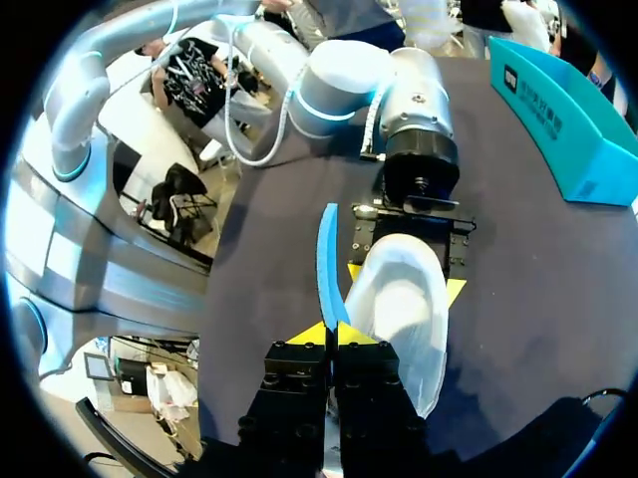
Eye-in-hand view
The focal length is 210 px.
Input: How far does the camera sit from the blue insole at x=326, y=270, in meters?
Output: 0.114 m
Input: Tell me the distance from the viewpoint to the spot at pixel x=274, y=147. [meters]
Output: 0.365 m
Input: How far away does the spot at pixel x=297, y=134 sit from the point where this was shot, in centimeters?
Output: 43.7 cm
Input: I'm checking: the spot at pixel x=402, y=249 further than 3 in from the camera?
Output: Yes
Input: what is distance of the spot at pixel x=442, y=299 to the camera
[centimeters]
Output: 13.5 cm
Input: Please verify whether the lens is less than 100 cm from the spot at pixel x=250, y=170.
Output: Yes
